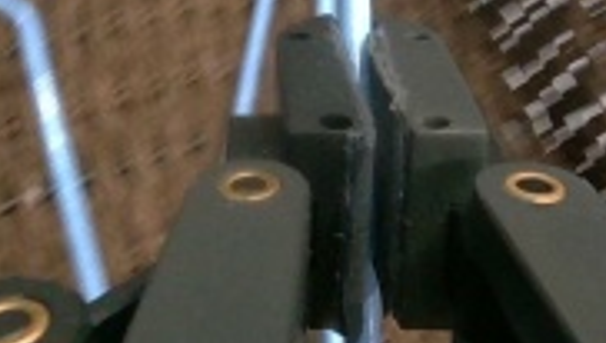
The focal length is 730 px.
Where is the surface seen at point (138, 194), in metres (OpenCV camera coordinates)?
(-0.049, 0.007, 0.213)

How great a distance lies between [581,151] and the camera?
0.821 feet

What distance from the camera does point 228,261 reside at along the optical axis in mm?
66

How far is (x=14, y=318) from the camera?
61mm

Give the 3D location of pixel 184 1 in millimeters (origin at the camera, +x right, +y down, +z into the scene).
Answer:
(-40, -58, 244)

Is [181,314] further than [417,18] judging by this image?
No

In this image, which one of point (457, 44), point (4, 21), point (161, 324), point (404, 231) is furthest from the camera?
point (457, 44)

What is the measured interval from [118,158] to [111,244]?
27mm

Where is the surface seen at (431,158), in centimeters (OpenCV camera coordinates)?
(1.5, -0.2, 8.4)

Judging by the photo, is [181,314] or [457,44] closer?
[181,314]

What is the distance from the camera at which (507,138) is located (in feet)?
0.871

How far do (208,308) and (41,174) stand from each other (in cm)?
16.2

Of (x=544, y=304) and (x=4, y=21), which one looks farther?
(x=4, y=21)

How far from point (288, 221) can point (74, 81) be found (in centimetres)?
16.6

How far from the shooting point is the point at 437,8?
0.278 meters

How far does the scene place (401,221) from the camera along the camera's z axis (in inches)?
3.45

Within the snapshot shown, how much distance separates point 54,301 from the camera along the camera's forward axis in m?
0.062

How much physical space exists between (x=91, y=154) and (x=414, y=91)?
14.1 cm

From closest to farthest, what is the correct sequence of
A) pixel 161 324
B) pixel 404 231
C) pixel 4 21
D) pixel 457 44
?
pixel 161 324
pixel 404 231
pixel 4 21
pixel 457 44

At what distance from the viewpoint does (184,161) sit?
222mm

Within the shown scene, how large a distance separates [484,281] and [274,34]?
0.186 m

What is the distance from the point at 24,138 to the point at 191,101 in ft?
0.169

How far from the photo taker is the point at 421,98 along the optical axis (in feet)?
0.304
